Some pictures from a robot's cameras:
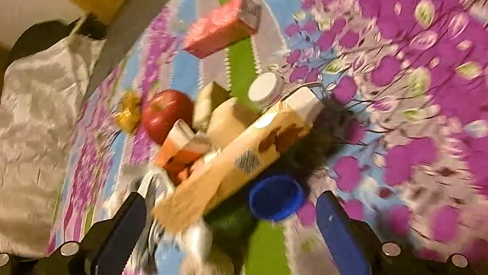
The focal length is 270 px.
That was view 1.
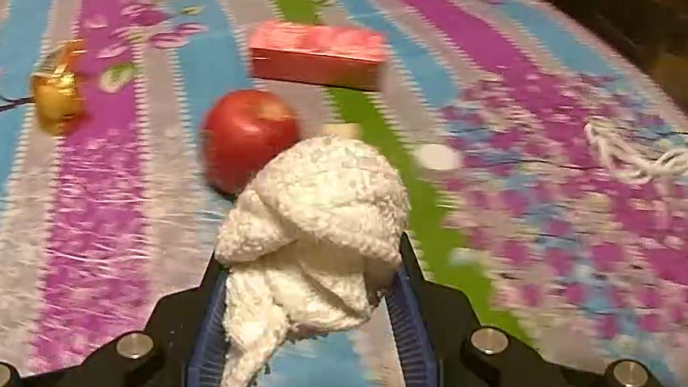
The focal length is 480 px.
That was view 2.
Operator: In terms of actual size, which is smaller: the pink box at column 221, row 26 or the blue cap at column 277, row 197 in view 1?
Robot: blue cap
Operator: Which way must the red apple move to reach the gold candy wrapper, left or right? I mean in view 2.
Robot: left
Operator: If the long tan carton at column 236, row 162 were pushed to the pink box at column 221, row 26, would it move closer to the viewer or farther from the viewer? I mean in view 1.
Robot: farther
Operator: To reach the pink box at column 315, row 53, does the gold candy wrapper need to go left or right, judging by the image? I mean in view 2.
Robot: right
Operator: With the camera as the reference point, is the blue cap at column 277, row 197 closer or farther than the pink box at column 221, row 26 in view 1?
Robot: closer
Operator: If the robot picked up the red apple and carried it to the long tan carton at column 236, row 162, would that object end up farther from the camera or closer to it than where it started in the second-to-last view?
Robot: closer
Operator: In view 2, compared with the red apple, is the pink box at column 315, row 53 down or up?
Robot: up
